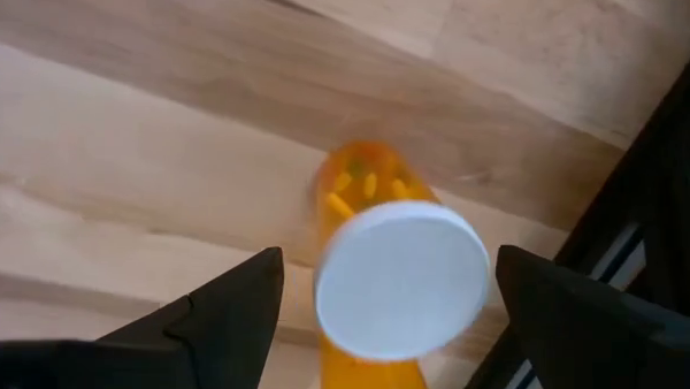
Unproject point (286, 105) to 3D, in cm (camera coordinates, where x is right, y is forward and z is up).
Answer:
(-2.1, 13.7, 3.3)

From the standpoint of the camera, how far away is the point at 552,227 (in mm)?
174

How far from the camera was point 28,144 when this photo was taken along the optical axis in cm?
13.4

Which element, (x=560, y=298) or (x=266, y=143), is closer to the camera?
(x=560, y=298)

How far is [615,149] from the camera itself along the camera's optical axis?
15.9 centimetres

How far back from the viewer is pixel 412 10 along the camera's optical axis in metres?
0.128

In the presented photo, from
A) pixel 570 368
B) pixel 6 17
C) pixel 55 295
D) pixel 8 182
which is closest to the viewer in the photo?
pixel 570 368

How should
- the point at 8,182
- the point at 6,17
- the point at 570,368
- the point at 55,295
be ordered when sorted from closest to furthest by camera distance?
1. the point at 570,368
2. the point at 6,17
3. the point at 8,182
4. the point at 55,295

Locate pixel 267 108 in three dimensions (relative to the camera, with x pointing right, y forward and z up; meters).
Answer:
(-0.028, 0.138, 0.031)

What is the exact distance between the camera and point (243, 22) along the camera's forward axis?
0.407 feet

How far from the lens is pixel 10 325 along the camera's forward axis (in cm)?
16.3

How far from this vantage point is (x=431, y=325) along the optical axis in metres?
0.100

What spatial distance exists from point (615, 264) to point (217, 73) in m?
0.189

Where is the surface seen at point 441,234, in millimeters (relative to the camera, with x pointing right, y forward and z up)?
(23, 89, -10)

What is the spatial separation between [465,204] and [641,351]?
0.363 feet

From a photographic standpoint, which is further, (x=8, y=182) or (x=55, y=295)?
(x=55, y=295)

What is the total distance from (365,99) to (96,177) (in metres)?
0.105

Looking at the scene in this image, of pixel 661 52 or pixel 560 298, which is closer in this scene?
pixel 560 298

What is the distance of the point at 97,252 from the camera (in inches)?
6.13

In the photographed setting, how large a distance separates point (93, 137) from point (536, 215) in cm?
18.5

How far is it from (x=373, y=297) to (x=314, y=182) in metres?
0.068

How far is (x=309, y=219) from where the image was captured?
0.519ft

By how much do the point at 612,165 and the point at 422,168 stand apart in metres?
0.088
